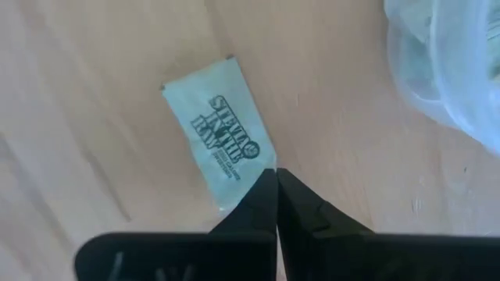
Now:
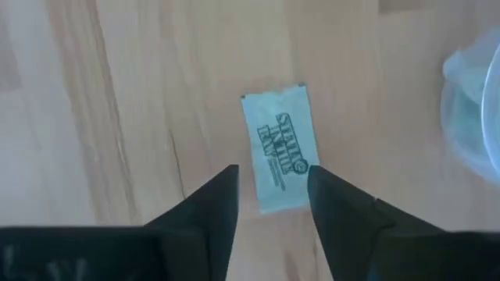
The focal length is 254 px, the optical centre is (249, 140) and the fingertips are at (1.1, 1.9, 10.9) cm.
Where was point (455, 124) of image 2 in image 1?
[404, 67]
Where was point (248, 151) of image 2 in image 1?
[187, 149]
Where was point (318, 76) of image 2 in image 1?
[250, 43]
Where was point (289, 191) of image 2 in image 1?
[245, 179]
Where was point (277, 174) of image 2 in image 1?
[227, 165]
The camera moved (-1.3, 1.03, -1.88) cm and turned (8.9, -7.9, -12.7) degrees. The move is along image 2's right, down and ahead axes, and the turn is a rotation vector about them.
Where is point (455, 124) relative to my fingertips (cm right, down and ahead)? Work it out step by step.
In image 1: (404, 67)
Lens distortion: small
Corrected for the turn = (404, 67) rotated by (-8.9, 7.9, 12.7) degrees = (462, 145)
Disparity in y = 145 - 124 = 21 px
Pixels from centre = 145 - 140 = 5 px
Depth = (focal length · move down - pixels from centre · move ahead) / disparity = (254 · 1.03 - 5 · (-1.88)) / 21 = (261.62 - (-9.4)) / 21 = 271.02 / 21 = 12.9 cm
Right of the camera = (x - centre x) · depth / focal length = (455 - 249) · 12.9 / 254 = 10.5 cm
Down from the camera = (y - centre y) · depth / focal length = (124 - 140) · 12.9 / 254 = -0.8 cm
From the fingertips = (right, down, depth) - fingertips = (10.5, -0.8, 12.9) - (1.1, 1.9, 10.9) = (9.4, -2.7, 2.0) cm
Is that point where the fingertips would close? no
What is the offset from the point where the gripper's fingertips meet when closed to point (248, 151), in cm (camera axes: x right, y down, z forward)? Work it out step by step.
In image 1: (187, 149)
Lens distortion: small
Corrected for the turn = (187, 149) rotated by (-8.9, 7.9, 12.7) degrees = (218, 178)
Disparity in x = 218 - 248 = -30 px
Pixels from centre = 218 - 249 = -31 px
Depth = (focal length · move right - pixels from centre · move ahead) / disparity = (254 · (-1.3) - (-31) · (-1.88)) / (-30) = (-330.2 - 58.28) / (-30) = -388.48 / (-30) = 12.9 cm
Right of the camera = (x - centre x) · depth / focal length = (248 - 249) · 12.9 / 254 = -0.1 cm
Down from the camera = (y - centre y) · depth / focal length = (151 - 140) · 12.9 / 254 = 0.6 cm
From the fingertips = (right, down, depth) - fingertips = (-0.1, 0.6, 12.9) - (1.1, 1.9, 10.9) = (-1.2, -1.3, 2.0) cm
Is that point where the fingertips would close? no
